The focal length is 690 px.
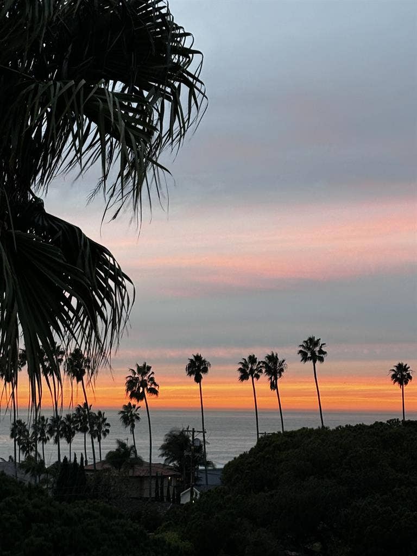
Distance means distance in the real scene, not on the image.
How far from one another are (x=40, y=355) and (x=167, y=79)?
2214 millimetres

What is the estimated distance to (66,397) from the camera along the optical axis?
14.5 feet

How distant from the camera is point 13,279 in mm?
4109

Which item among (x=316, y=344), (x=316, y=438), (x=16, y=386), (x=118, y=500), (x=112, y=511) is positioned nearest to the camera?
(x=16, y=386)

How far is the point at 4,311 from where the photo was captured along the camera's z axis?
13.2ft

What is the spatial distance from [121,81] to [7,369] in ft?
7.27

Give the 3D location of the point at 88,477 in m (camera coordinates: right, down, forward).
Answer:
(-9.79, 16.32, 56.50)

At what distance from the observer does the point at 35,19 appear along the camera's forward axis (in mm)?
4246

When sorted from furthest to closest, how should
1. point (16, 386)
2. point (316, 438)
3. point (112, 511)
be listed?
point (316, 438) > point (112, 511) > point (16, 386)

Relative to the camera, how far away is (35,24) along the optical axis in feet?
13.9

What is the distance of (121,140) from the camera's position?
411 centimetres

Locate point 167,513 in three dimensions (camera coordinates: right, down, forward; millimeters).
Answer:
(-940, 5412, 15852)

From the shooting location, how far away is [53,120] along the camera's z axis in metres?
4.13

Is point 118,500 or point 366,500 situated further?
point 118,500

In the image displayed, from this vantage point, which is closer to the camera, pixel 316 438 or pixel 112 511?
pixel 112 511

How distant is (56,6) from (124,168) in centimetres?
120

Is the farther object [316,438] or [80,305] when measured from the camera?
[316,438]

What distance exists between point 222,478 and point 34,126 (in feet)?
44.6

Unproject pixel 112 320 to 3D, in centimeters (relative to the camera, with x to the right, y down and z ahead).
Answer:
(-66, 29, 477)

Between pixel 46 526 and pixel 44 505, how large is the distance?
36cm

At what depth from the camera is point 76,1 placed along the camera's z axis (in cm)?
482

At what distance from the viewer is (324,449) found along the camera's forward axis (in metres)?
14.9

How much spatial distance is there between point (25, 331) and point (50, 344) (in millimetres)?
240
